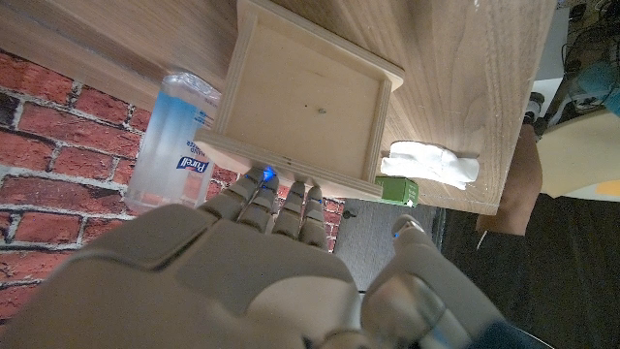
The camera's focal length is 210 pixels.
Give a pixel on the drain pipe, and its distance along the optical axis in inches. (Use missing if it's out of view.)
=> missing
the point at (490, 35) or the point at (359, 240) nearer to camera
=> The point at (490, 35)
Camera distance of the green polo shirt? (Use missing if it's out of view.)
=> missing
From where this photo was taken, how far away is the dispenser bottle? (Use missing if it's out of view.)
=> 11.1 inches
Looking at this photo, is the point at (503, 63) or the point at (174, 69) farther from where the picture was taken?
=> The point at (174, 69)
